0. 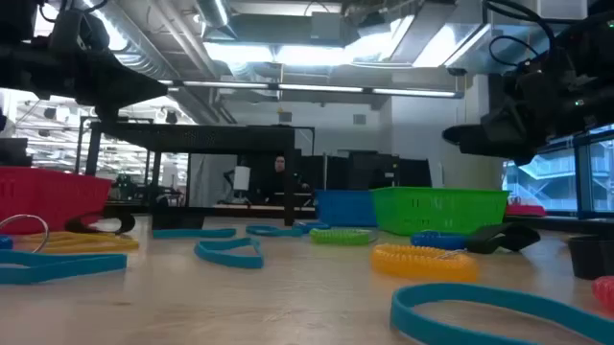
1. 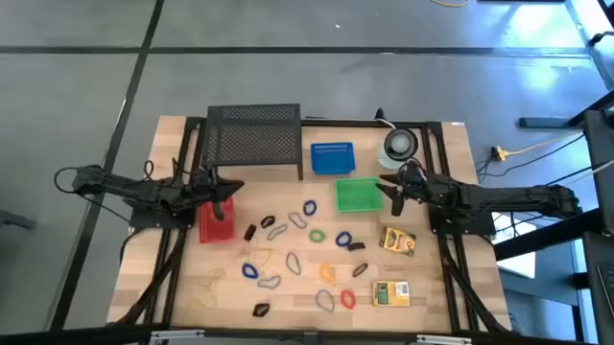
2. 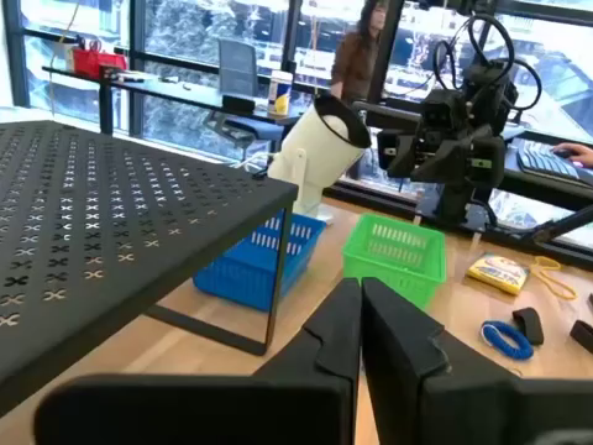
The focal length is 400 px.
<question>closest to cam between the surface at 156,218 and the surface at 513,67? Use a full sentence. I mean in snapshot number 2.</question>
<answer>Out of the surface at 156,218 and the surface at 513,67, closest to the camera is the surface at 156,218.</answer>
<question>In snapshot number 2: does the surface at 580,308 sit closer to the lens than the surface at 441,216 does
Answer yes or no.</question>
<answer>yes</answer>
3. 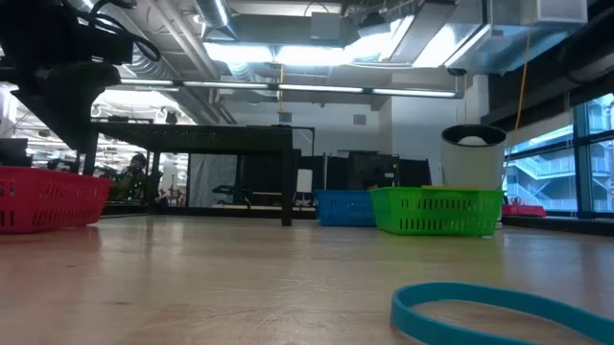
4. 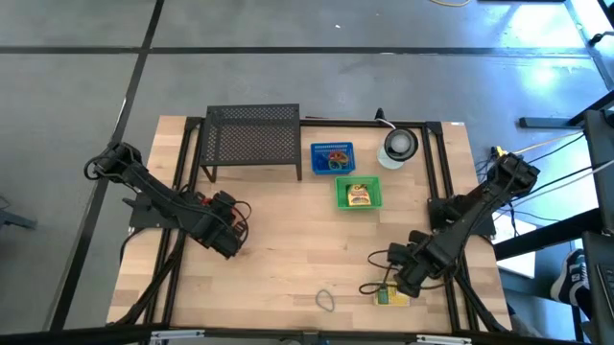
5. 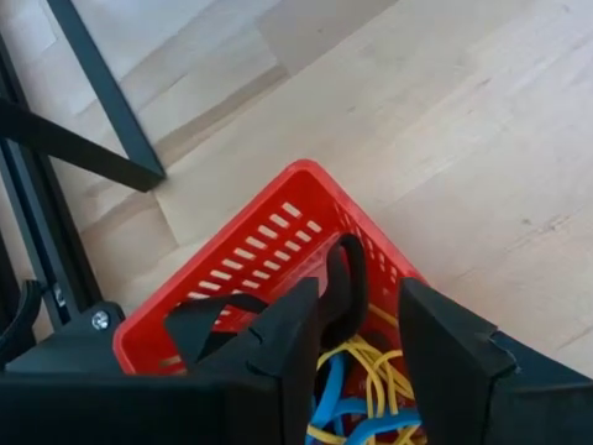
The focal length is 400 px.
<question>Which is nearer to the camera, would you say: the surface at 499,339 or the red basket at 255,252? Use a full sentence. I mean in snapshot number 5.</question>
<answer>Depth-wise, of the surface at 499,339 and the red basket at 255,252, the nearer is the surface at 499,339.</answer>
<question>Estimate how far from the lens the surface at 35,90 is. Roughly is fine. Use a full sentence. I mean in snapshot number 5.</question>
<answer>The depth of the surface at 35,90 is 295 millimetres.</answer>
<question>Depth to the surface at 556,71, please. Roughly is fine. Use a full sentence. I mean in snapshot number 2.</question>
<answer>The surface at 556,71 has a depth from the camera of 2745 millimetres.</answer>
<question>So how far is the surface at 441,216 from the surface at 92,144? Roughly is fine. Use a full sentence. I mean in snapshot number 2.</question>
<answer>The surface at 441,216 and the surface at 92,144 are 588 millimetres apart.</answer>
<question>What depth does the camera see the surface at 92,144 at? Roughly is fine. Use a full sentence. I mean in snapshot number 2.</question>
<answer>Along the camera's viewing axis, the surface at 92,144 is 296 millimetres out.</answer>
